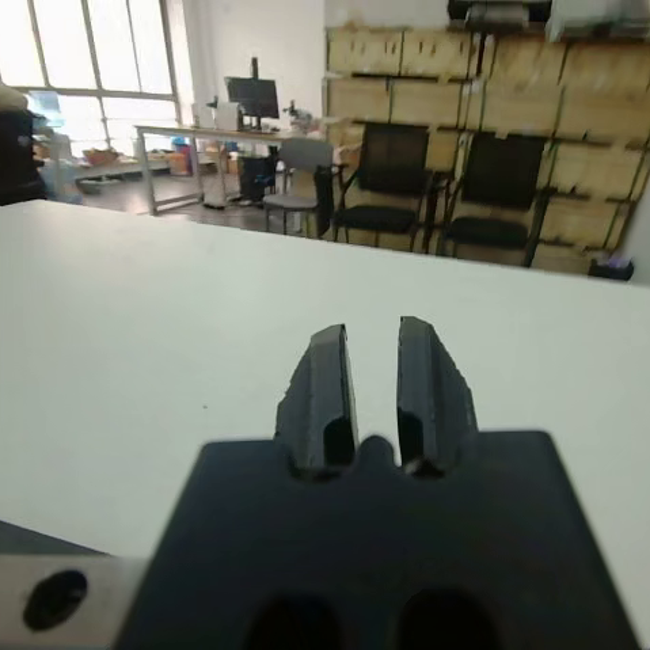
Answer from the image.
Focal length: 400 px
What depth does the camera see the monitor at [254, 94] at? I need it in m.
In camera coordinates, the monitor at [254, 94] has a depth of 3.38 meters.
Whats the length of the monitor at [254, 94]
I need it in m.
The real-world length of the monitor at [254, 94] comes to approximately 0.40 meters.
